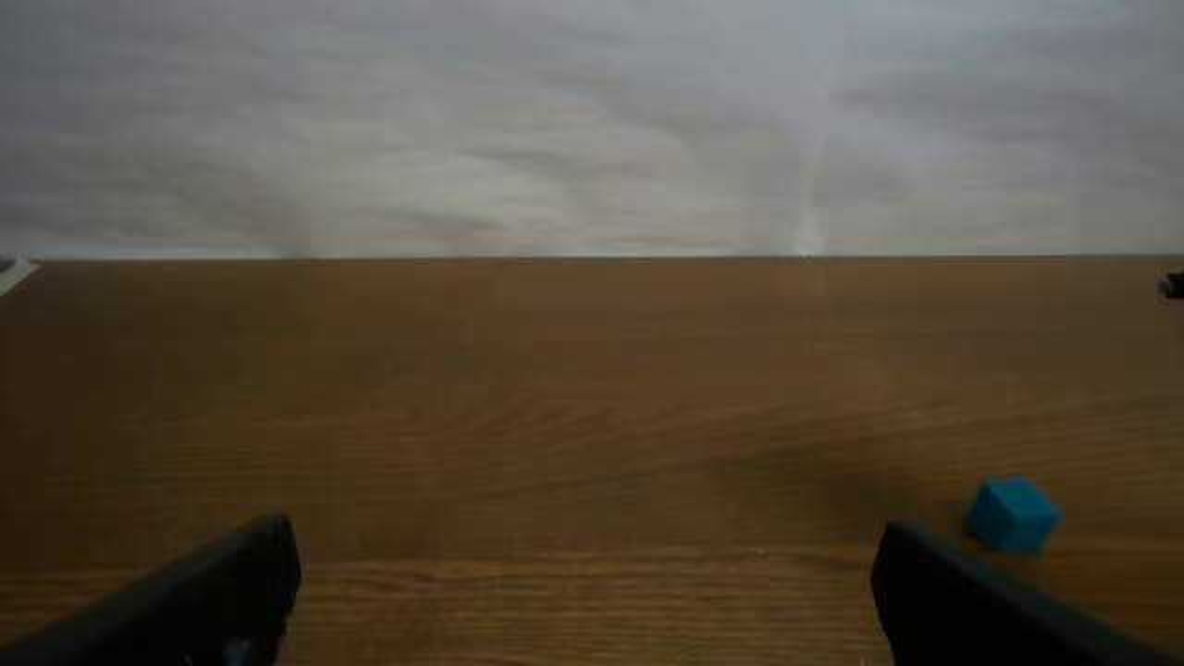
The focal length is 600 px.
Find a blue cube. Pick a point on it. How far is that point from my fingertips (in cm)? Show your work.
Where the fingertips would meet: at (580, 556), depth: about 9.6 cm
Blue cube: at (1016, 513), depth: about 30.3 cm
Forward = object depth - fingertip depth = 30.3 - 9.6 = 20.7 cm
Right of the fingertips: about 22.3 cm
Down from the fingertips: about 5.5 cm
Distance = sqrt(forward^2 + right^2 + down^2) = sqrt(20.7^2 + 22.3^2 + 5.5^2) = 30.9 cm
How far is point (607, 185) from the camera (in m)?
0.609
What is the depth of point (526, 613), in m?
0.281
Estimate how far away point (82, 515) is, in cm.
32.7
